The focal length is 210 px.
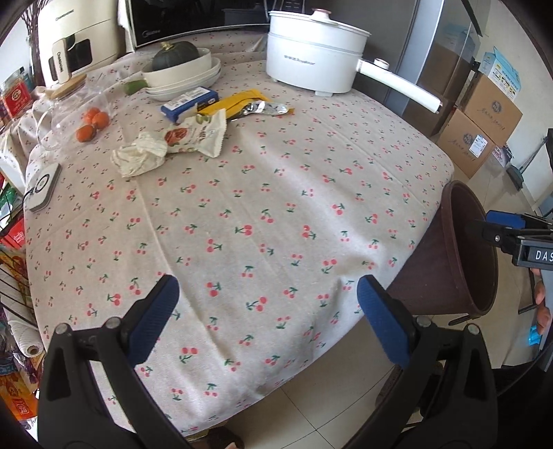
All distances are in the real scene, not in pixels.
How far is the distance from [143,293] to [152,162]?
0.516 ft

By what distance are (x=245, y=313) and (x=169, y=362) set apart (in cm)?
8.3

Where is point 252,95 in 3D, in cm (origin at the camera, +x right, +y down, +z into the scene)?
(-2.5, -20.9, 32.2)

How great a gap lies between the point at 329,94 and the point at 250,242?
0.387 metres

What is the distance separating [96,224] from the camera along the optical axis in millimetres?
197

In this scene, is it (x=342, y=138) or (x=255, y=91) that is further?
(x=255, y=91)

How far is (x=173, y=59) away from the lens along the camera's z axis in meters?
0.294

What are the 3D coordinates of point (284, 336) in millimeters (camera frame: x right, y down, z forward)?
(14, 95, 152)

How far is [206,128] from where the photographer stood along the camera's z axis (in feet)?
0.903

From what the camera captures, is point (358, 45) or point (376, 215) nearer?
point (376, 215)

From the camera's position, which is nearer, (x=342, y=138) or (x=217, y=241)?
(x=217, y=241)

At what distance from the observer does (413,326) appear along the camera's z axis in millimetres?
60

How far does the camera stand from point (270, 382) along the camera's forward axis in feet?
0.509

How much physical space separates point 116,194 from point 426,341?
0.313m

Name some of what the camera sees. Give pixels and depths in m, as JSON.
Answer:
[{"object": "worktop", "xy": [277, 193], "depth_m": 0.243}, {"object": "far-side crumpled tissue", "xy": [140, 154], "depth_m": 0.214}]

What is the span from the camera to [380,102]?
526 mm

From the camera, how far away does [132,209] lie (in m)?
0.213

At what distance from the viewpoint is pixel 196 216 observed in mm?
216
